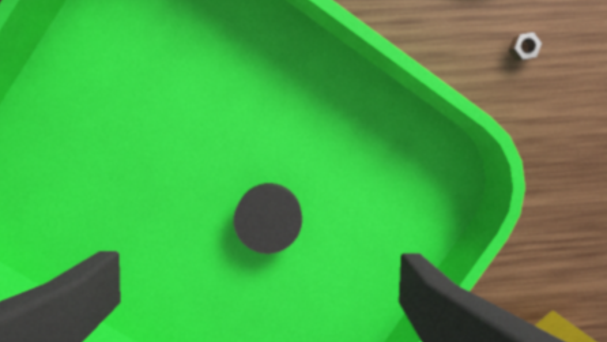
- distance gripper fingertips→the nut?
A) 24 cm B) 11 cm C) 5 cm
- A) 24 cm
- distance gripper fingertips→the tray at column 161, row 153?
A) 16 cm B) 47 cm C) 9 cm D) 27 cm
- A) 16 cm
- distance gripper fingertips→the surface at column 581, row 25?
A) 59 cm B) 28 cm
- B) 28 cm
